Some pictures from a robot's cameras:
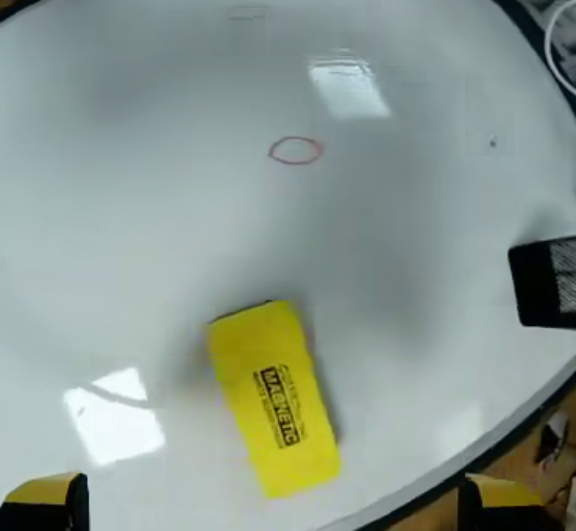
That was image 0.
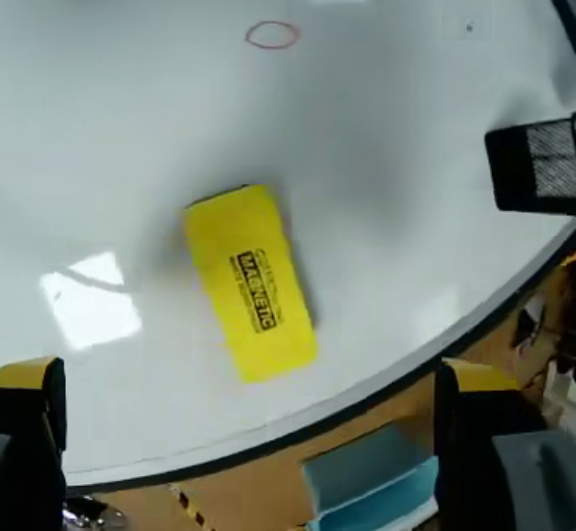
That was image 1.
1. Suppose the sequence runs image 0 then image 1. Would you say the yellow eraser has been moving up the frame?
Yes.
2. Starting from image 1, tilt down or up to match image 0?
Up.
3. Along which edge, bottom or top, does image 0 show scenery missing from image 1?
Top.
